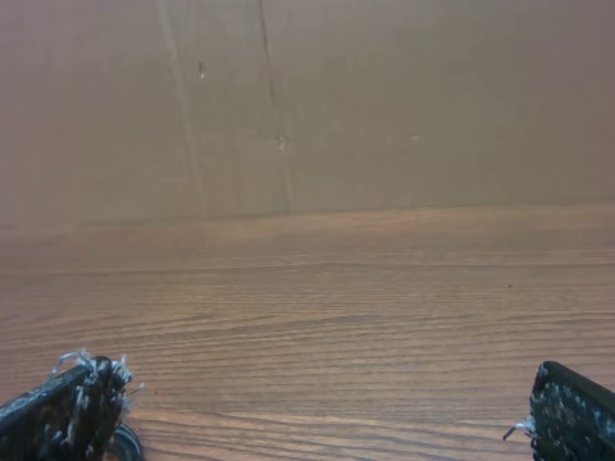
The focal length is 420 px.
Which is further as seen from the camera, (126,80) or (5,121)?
(5,121)

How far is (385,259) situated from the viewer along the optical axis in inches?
19.38

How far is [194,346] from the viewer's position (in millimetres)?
399

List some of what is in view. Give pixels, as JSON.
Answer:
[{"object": "dark curve", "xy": [124, 444]}]

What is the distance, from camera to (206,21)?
0.55 meters

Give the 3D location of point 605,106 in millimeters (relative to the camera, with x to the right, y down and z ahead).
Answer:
(377, -156, 498)

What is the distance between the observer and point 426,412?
293 mm

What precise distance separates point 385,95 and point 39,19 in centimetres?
49.3

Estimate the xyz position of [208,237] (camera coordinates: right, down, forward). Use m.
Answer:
(-0.143, 0.010, 0.614)

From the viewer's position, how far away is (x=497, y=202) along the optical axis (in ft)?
1.89

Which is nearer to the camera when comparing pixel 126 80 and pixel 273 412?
pixel 273 412

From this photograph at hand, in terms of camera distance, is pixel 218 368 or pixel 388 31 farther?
pixel 388 31

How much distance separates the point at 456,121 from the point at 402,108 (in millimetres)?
74

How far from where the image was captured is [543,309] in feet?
1.22

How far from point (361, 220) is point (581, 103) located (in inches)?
12.59

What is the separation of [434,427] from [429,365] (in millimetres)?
58

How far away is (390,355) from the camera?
0.35m

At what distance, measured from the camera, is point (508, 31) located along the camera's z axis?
0.49 metres
